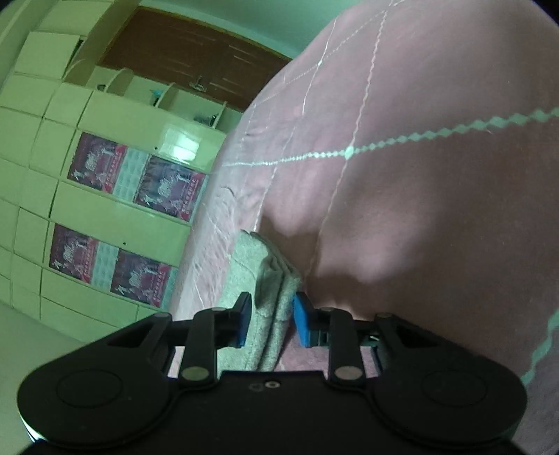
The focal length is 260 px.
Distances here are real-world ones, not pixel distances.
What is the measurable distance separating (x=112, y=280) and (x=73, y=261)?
0.386 meters

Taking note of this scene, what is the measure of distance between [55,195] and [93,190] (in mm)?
383

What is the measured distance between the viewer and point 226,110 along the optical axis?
2173 mm

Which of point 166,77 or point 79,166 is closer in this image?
point 79,166

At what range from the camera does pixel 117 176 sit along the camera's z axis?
1710 mm

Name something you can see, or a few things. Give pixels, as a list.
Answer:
- pants (260, 280)

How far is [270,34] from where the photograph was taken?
219.1 centimetres

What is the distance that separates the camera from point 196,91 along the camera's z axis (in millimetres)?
2169

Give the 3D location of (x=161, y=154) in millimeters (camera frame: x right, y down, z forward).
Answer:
(-842, -682, 1785)

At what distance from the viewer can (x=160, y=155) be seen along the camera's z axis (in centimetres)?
178.4

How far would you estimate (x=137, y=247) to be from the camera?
1857 mm

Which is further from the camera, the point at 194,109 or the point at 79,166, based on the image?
the point at 194,109

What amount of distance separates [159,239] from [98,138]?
0.979 meters

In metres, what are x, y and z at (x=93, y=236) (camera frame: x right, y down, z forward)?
(-1.421, -0.059, 1.725)

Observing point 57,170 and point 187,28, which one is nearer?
point 57,170

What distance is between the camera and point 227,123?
210.4cm

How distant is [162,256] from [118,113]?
1.211 m

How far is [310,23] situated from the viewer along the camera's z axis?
1.859 meters
